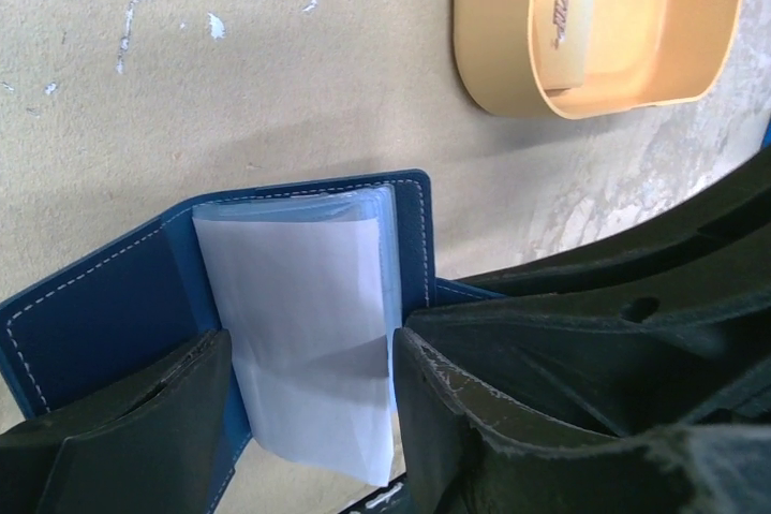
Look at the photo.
What's the straight-line gap from fingertip to the small navy-blue folding card holder at [103, 321] in millimetres? Format: JSON
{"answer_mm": 61}
Along the approach direction, how far must the gripper still advance to reach the shallow orange oval plastic tray at [505, 98] in millimetres? Format: JSON
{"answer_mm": 100}
Measure how far the pale tan credit cards at [564, 42] is from the gripper's fingertips. (Unit: millimetres) Format: JSON
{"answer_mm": 193}
You're trying to reach the shallow orange oval plastic tray at [505, 98]. Move left or right? Format: JSON
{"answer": "right"}
